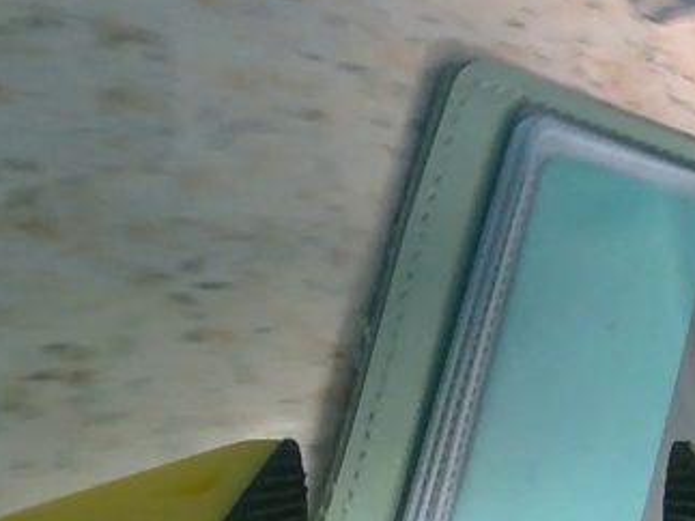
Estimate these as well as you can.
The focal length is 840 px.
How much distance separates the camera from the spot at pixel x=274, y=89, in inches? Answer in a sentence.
In camera coordinates, the spot at pixel x=274, y=89 has a depth of 4.6 in.
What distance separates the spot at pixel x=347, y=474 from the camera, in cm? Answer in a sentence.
The spot at pixel x=347, y=474 is at a depth of 13.2 cm.
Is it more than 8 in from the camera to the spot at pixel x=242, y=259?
No.
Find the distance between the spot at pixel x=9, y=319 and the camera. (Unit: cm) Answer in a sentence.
The spot at pixel x=9, y=319 has a depth from the camera of 11.3 cm.
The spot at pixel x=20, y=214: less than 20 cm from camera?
Yes.
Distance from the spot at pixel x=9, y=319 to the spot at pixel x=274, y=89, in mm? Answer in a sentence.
Going straight from the spot at pixel x=274, y=89 to the spot at pixel x=9, y=319 covers 45 mm.
